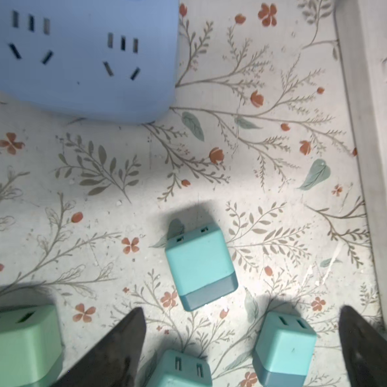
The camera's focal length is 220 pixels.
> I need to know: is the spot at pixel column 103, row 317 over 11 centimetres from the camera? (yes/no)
Yes
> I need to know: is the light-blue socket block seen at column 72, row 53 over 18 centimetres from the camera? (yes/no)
No
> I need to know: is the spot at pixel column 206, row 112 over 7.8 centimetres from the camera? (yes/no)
Yes
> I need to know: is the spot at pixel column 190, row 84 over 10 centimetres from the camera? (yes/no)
Yes
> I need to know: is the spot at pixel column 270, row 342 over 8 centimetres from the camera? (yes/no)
Yes
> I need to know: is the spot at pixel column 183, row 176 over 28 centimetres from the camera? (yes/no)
No
